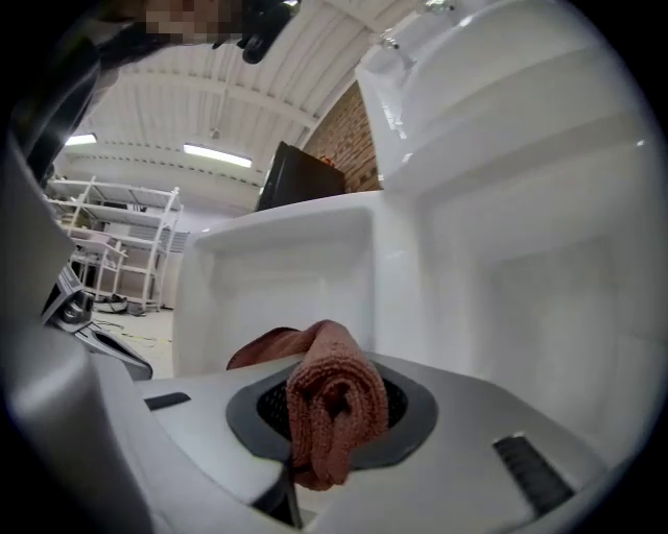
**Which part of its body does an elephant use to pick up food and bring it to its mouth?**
An elephant uses its trunk to pick up food.

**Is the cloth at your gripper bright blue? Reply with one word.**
No

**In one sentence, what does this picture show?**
It shows a wide-angle view of a gripper with a reddish-brown textured cloth, in front of white sink-like basins in a room with a high, pale ceiling.

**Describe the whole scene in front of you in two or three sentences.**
A rolled or folded reddish-brown cloth sits at the grey gripper in the foreground, with glossy white basins that look like sinks behind it. Further back there is a white shelving rack on the left, a dark boxy object and part of a brick wall. Overhead is a pale ribbed ceiling with lit strip lights.

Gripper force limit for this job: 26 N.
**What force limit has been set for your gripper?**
The gripper force limit is 26 N.

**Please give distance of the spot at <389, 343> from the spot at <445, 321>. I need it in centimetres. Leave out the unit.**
4.1

